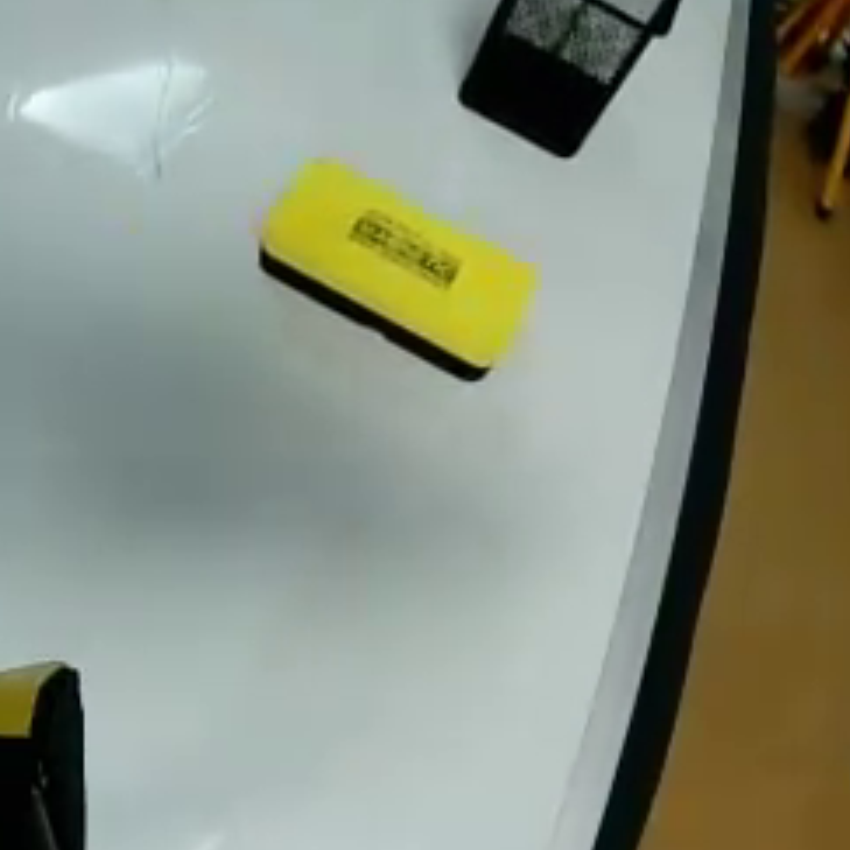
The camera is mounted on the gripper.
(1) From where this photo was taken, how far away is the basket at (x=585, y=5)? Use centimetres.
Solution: about 30.1 centimetres
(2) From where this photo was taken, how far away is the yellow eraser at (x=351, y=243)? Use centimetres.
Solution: about 29.0 centimetres
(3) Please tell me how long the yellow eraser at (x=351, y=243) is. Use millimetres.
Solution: about 113 millimetres
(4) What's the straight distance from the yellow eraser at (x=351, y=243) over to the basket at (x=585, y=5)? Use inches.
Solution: about 5.9 inches
